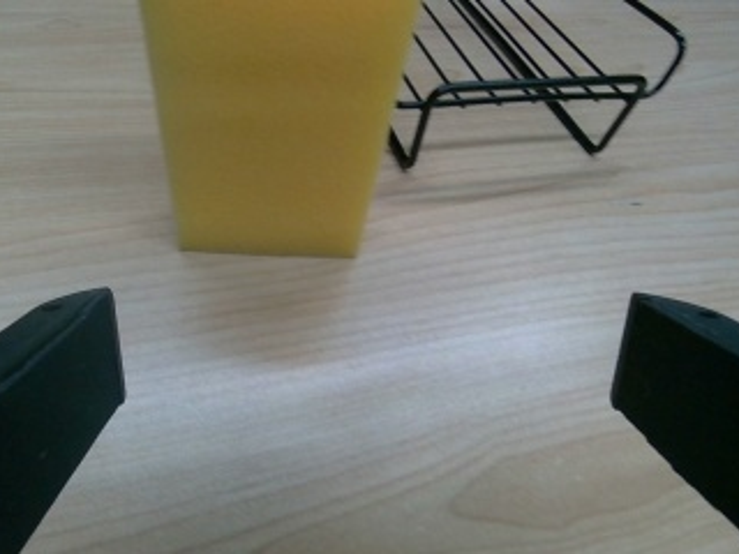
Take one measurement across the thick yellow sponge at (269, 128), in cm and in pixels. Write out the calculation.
Actual span ≈ 6.6 cm
Edge pixels: (162, 128), (386, 128)
Apparent span = 386 - 162 = 224 px
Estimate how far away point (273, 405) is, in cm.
16.0
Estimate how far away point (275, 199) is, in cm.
17.0
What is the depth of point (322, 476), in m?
0.15
